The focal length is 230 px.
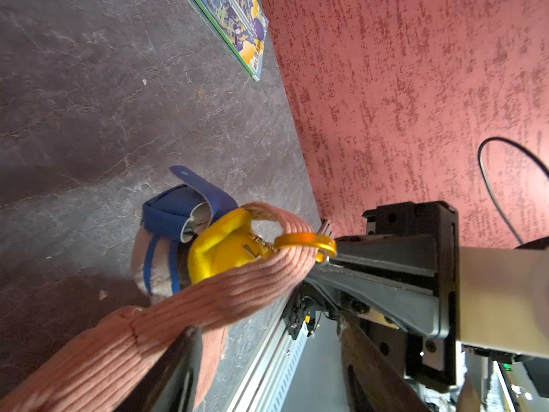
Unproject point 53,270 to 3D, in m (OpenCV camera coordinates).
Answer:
(-0.192, 0.052, 0.197)

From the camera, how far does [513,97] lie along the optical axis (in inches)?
20.67

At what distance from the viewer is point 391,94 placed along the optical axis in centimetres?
61.6

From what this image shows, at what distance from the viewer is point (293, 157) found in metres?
0.652

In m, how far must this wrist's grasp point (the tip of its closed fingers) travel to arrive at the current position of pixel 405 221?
0.114

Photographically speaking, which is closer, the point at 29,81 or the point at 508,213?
the point at 29,81

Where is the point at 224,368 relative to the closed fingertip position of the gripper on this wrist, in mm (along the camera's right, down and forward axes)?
(-73, 177, 249)

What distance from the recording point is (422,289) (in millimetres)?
126

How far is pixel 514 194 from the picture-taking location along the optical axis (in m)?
0.585

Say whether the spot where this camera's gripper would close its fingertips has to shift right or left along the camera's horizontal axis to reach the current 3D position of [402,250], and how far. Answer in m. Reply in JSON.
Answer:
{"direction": "right", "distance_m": 0.072}

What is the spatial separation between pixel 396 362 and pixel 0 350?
0.913ft

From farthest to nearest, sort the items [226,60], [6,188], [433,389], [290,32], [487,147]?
[290,32] → [487,147] → [226,60] → [6,188] → [433,389]

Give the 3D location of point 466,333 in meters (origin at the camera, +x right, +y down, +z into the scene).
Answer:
(0.106, 0.066, 0.130)

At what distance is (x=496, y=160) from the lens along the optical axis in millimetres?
575

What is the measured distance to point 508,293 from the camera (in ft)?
0.394

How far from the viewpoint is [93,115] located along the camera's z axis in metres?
0.238

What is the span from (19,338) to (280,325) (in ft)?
1.309

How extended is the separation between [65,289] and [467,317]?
30.2 centimetres

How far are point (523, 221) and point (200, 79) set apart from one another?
817 mm

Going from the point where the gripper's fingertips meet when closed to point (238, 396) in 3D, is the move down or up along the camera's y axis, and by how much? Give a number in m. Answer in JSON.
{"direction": "down", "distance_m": 0.227}

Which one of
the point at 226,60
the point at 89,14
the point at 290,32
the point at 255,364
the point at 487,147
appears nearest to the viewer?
the point at 89,14

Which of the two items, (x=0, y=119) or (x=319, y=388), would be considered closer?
(x=0, y=119)

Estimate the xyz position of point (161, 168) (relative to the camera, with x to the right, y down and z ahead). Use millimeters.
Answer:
(-147, -45, 298)

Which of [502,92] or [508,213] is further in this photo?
[508,213]

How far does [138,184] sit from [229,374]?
291 millimetres

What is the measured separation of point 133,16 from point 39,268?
294 millimetres

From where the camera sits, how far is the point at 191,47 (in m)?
0.372
